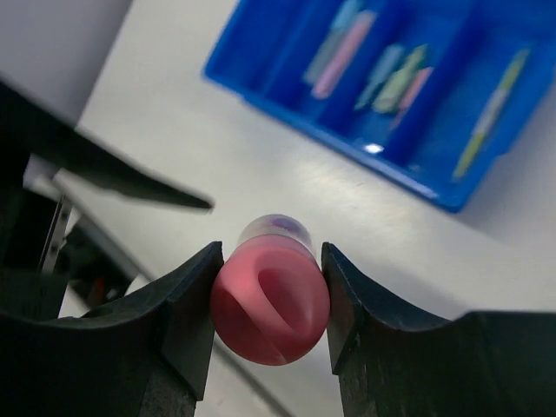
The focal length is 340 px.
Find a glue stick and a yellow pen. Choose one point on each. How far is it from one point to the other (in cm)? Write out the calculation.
Glue stick: at (271, 299), depth ≈ 10.7 cm
Yellow pen: at (496, 109), depth ≈ 33.2 cm
Difference across the image ≈ 24.6 cm
Depth difference = 33.2 - 10.7 = 22.5 cm
Straight-line distance = √(difference across the image² + depth difference²) = √(24.6² + 22.5²) = 33.3 cm
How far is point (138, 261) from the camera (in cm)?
56.1
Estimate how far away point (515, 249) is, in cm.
31.8
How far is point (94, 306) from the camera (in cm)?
58.1
